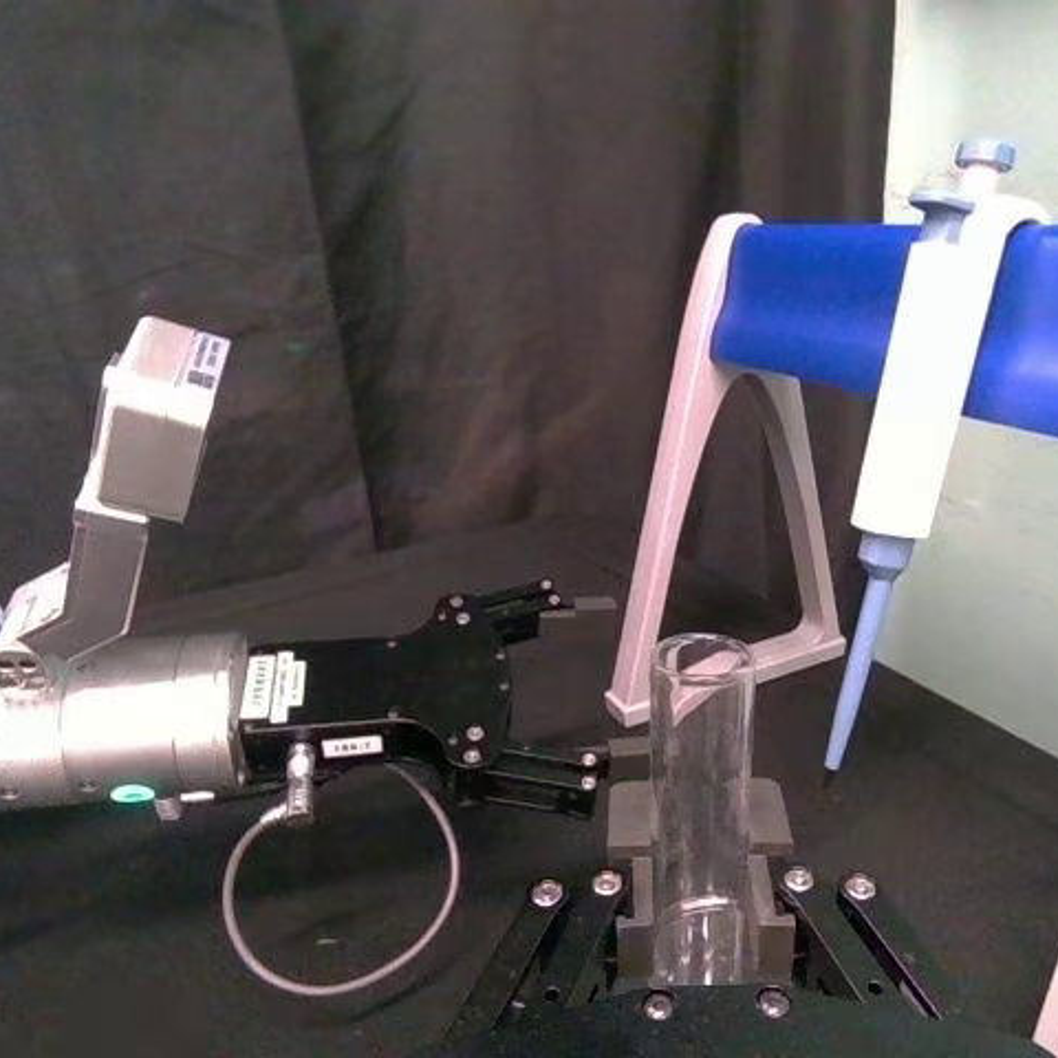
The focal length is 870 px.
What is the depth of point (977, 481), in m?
0.830
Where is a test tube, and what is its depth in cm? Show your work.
Pixel: (682, 688)
Opposite edges: (655, 808), (746, 808)
Span in pixels = 746 - 655 = 91 px
Real span ≈ 1.4 cm
Distance from the camera = focal length · real span / span in pixels = 870 · 1.4 / 91 = 13.4 cm
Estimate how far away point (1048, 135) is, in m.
0.691
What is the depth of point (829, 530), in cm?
89.8
